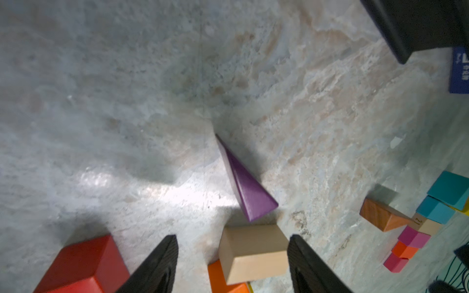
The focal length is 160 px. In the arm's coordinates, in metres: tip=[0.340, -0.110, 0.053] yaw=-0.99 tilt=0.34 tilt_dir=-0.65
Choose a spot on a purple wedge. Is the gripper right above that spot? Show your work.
Purple wedge: at (250, 195)
Going straight down, the gripper lands at: (214, 196)
Offset right in the picture ≈ 0.017 m
Offset up in the picture ≈ 0.016 m
Picture right, in the arm's axes = (cos(yaw), sin(yaw)) = (cos(-0.99), sin(-0.99)) = (0.549, -0.836)
Picture up, in the arm's axes = (-sin(yaw), cos(yaw)) = (0.836, 0.549)
Move = offset right × picture right + offset up × picture up = 0.017 × (0.549, -0.836) + 0.016 × (0.836, 0.549) = (0.023, -0.005) m
New position = tip + move = (0.340, -0.110) + (0.023, -0.005) = (0.363, -0.115) m
Distance to move = √(0.023² + (-0.005)²) = 0.024 m
Lined up (within 0.02 m)? 0.024 ≥ 0.02, so no
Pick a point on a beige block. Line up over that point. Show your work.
Beige block: at (253, 253)
Going straight down, the gripper lands at: (214, 196)
Offset right in the picture ≈ 0.024 m
Offset up in the picture ≈ -0.038 m
Picture right, in the arm's axes = (cos(yaw), sin(yaw)) = (cos(-0.99), sin(-0.99)) = (0.549, -0.836)
Picture up, in the arm's axes = (-sin(yaw), cos(yaw)) = (0.836, 0.549)
Move = offset right × picture right + offset up × picture up = 0.024 × (0.549, -0.836) + (-0.038) × (0.836, 0.549) = (-0.019, -0.041) m
New position = tip + move = (0.340, -0.110) + (-0.019, -0.041) = (0.321, -0.151) m
Distance to move = √((-0.019)² + (-0.041)²) = 0.045 m
Lined up before the move (within 0.02 m)? 0.045 ≥ 0.02, so no
